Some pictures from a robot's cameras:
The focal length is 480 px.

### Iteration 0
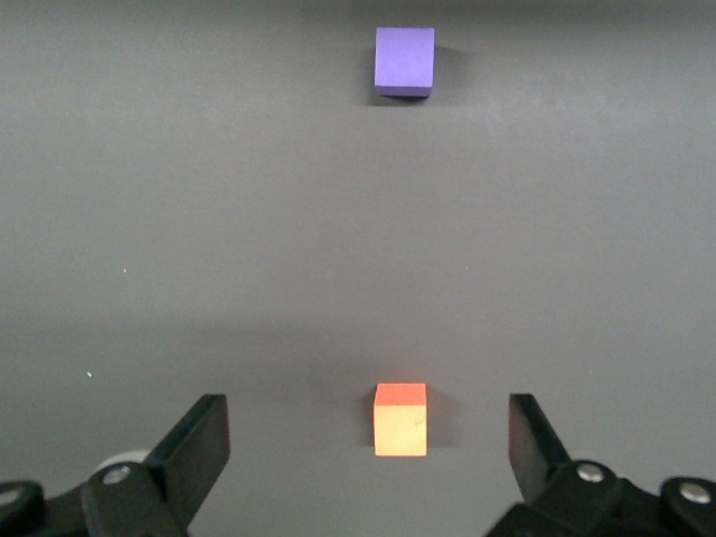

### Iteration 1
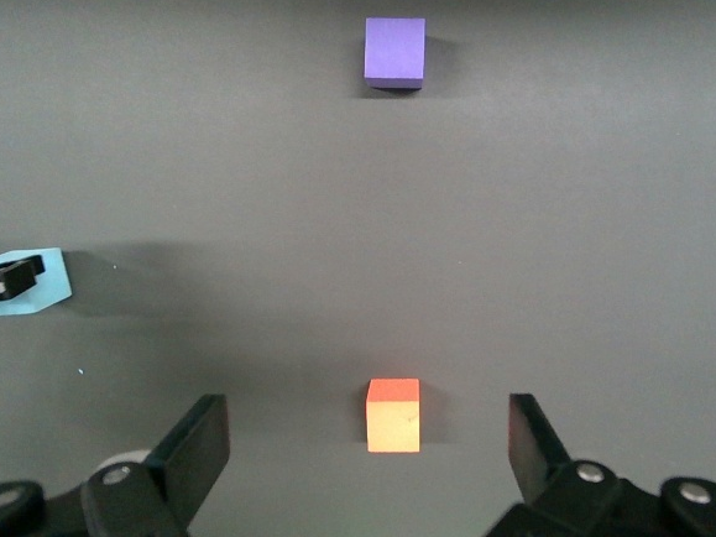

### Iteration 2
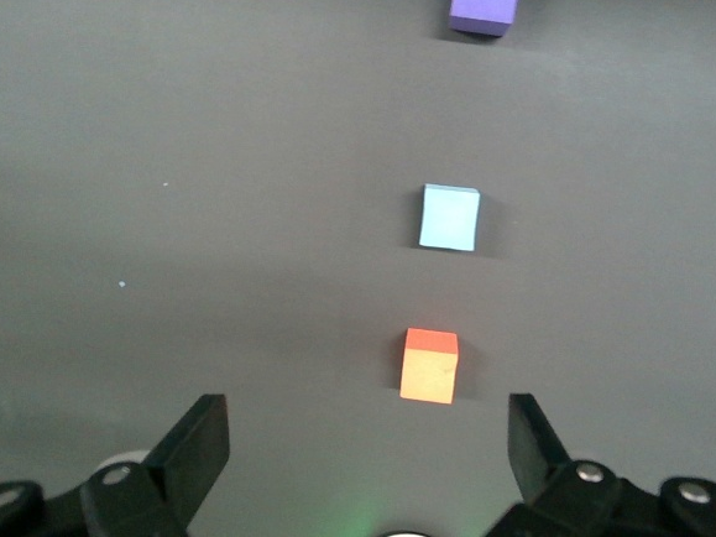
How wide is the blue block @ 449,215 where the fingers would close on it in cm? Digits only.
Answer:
6.1
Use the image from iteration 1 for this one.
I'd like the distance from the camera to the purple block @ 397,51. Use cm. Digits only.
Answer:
49.5
